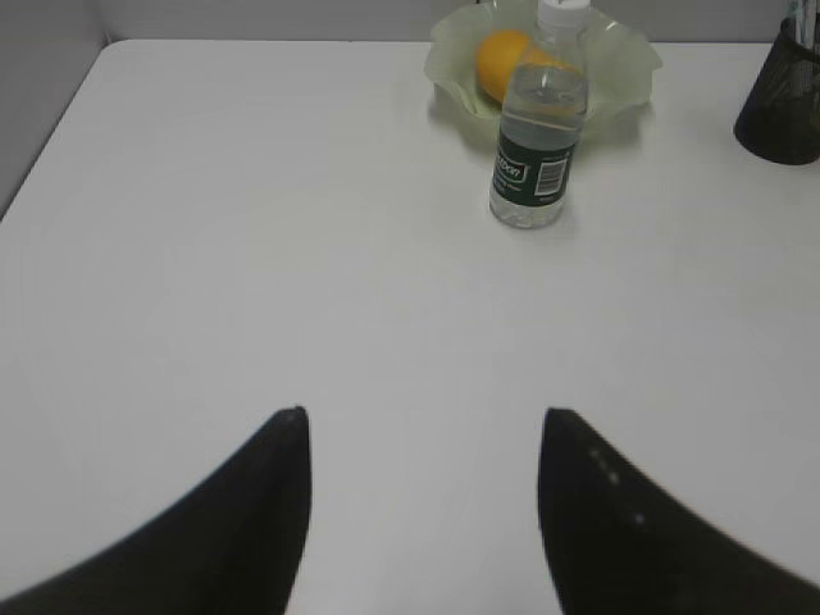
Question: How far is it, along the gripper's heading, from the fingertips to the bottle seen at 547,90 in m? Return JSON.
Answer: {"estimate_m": 0.336}

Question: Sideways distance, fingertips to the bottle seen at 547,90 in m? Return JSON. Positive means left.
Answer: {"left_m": -0.086}

